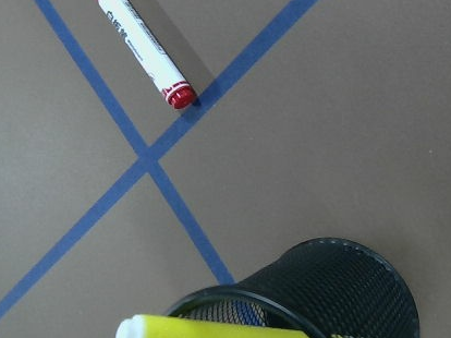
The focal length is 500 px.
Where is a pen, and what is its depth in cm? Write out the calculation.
Pixel: (169, 80)
Endpoints: (109, 20), (130, 4)
Apparent size = sqrt((130 - 109)**2 + (20 - 4)**2) = 26 px
Physical size ~ 1.5 cm
Depth = focal length * physical size / apparent size = 500 * 1.5 / 26 = 28.8 cm
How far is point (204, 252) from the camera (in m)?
0.29
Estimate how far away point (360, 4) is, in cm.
23.4
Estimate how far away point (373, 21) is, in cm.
23.2
